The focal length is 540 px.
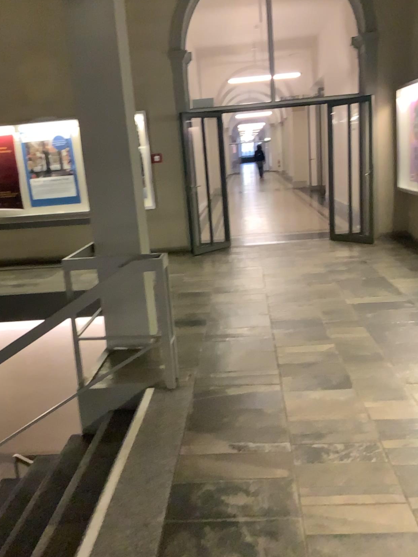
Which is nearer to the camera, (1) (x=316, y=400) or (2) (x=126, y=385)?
(1) (x=316, y=400)

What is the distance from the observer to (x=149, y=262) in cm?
367

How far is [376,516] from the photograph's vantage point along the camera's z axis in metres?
2.21

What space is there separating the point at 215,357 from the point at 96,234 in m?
1.33

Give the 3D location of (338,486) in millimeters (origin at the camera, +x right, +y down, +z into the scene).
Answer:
(581, 931, 2421)

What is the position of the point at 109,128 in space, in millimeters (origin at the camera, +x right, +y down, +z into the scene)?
(-750, -1128, 4026)

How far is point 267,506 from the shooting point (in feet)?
7.63

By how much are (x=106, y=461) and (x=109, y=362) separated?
107 cm

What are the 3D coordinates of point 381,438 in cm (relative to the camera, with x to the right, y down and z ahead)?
(89, 83, 278)

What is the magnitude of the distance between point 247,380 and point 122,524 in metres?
1.52

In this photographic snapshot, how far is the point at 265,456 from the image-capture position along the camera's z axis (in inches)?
107

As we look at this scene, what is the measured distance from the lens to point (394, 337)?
4.18 m

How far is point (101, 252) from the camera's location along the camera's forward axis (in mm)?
4212

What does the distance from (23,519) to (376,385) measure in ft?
7.26

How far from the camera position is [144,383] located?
3.75m

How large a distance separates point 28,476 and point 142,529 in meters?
1.62

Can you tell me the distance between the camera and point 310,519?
2.23 m

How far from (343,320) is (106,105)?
103 inches

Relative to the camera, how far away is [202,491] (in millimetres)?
2468
